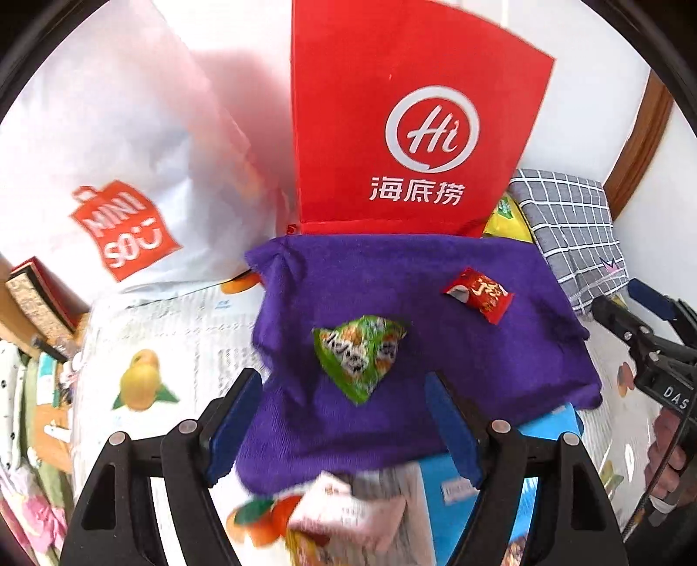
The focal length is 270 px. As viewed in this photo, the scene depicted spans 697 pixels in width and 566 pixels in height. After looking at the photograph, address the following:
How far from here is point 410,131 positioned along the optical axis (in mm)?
178

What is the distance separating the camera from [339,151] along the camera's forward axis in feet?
0.63

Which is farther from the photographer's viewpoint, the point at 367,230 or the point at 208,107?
the point at 367,230

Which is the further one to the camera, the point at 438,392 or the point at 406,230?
the point at 406,230

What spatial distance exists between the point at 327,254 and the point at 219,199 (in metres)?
0.12

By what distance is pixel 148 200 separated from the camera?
0.15 m

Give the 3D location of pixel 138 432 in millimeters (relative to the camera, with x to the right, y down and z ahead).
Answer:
(-189, 119, 172)

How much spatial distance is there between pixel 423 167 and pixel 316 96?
11.2 cm

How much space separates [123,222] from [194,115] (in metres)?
0.10

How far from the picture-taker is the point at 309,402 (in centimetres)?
19.9

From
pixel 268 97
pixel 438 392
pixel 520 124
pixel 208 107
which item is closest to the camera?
pixel 438 392

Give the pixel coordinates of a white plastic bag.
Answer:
[118, 166]

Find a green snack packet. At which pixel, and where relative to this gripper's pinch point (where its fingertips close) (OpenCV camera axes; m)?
(361, 354), offset (0.014, 0.004, 0.068)

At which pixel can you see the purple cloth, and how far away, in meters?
(436,279), 0.281 meters

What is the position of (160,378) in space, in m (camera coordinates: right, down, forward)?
(-0.173, 0.071, 0.204)

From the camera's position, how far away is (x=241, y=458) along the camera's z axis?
15.5cm

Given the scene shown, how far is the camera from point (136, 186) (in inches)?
5.15

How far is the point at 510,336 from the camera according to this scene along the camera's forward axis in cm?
25.1

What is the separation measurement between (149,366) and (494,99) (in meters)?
0.40

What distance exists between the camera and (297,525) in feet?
0.47
